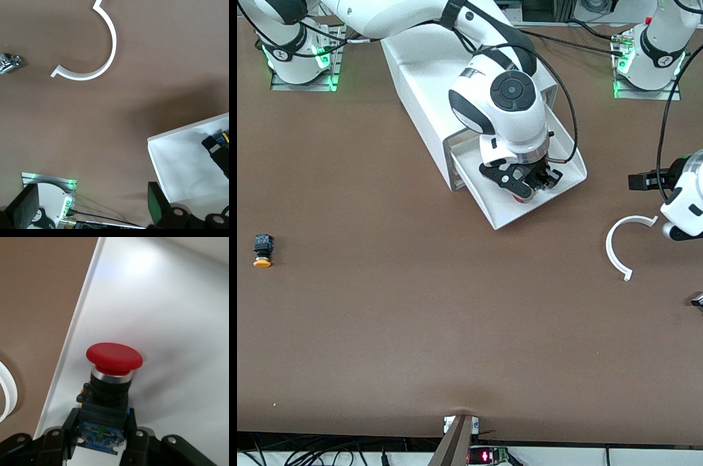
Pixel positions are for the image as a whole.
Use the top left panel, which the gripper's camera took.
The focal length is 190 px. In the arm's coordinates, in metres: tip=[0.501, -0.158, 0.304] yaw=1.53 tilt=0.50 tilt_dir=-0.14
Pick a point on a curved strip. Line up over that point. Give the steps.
Curved strip: pixel (111, 53)
Where the gripper would land: (108, 68)
Error right in the image ≈ 0.006 m
Error up in the image ≈ 0.037 m
Image right, in the arm's axes = (cos(yaw), sin(yaw)) = (cos(1.53), sin(1.53)) = (0.041, 0.999)
Image up, in the arm's axes = (-sin(yaw), cos(yaw)) = (-0.999, 0.041)
Move = error right * image right + error up * image up = 0.006 * (0.041, 0.999) + 0.037 * (-0.999, 0.041) = (-0.037, 0.008) m
New position = tip + move = (0.501, -0.158) + (-0.037, 0.008) = (0.464, -0.150) m
Distance to move = sqrt((-0.037)^2 + 0.008^2) = 0.038 m
Lined up before the move (within 0.02 m)? 0.038 >= 0.02, so no
